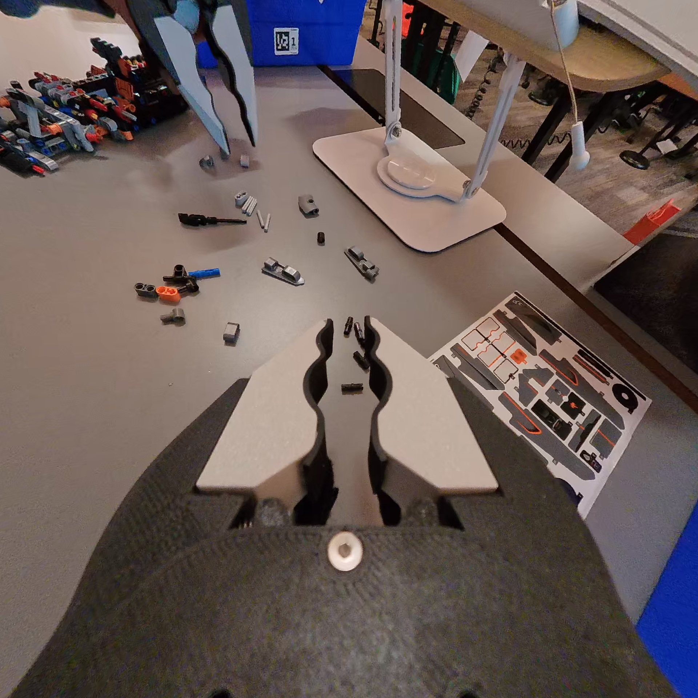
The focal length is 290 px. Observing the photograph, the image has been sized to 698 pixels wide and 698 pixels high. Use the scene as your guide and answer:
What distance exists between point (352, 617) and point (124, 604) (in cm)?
3.4

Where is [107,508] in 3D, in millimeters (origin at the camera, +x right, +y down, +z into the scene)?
(-133, 88, 162)

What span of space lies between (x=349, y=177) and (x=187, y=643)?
1.298 feet

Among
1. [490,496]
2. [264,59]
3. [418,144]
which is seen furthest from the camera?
[264,59]

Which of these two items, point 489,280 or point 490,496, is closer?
point 490,496

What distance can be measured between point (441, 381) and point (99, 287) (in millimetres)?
267

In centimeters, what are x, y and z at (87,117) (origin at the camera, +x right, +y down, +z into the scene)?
(-26.3, -23.3, 29.5)

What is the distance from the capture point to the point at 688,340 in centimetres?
28.0

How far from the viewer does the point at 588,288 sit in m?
0.33

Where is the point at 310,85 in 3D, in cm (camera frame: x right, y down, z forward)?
(-6.1, -41.5, 46.3)

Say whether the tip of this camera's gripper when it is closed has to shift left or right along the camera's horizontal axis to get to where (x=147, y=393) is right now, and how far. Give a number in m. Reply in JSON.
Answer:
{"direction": "left", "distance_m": 0.135}

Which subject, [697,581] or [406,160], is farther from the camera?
[406,160]

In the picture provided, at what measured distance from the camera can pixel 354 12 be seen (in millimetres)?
463

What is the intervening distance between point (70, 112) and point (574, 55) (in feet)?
1.42

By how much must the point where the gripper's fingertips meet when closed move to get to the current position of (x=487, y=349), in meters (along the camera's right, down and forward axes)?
(0.122, 0.015, 0.106)

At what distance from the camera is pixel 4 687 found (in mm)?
125

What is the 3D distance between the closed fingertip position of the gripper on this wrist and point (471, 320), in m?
0.17

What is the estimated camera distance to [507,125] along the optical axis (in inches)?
94.98

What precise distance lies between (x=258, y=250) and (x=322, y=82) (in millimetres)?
396

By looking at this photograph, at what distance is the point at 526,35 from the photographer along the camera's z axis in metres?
0.19

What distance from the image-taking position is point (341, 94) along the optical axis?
465 millimetres

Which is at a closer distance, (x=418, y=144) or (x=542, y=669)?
(x=542, y=669)

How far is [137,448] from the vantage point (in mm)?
178

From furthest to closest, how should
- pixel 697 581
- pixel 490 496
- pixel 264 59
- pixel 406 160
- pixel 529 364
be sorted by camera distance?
pixel 264 59 > pixel 406 160 > pixel 529 364 > pixel 697 581 > pixel 490 496

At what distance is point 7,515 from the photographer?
0.15 metres

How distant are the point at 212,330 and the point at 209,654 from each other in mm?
213

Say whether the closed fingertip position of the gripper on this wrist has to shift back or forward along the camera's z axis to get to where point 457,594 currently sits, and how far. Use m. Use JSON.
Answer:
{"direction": "back", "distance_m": 0.108}
